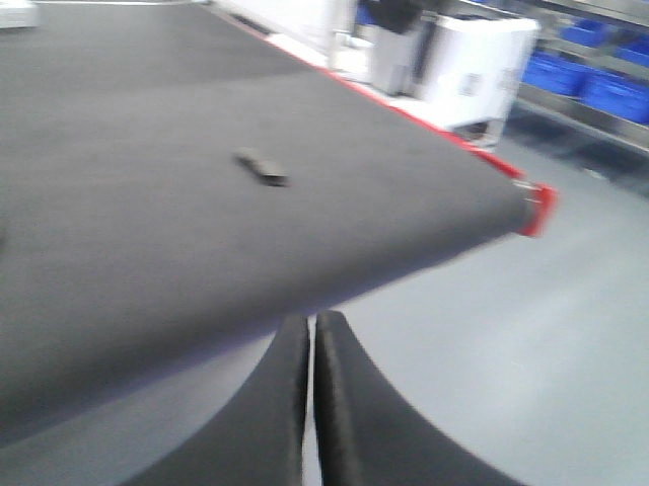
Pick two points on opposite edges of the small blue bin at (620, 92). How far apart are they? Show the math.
Real size ≈ 21.1 cm
Endpoints: (613, 113), (625, 79)
Apparent size = √((625 − 613)² + (113 − 79)²) = 36 px
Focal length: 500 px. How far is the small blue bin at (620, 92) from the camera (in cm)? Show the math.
Depth = focal length × real size / apparent size = 500 × 21.1 / 36 = 293.1 cm
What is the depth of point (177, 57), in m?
1.162
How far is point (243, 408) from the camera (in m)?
0.077
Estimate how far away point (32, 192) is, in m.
0.620
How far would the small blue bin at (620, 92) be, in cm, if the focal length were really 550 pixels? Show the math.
Depth = focal length × real size / apparent size = 550 × 21.1 / 36 = 322.4 cm
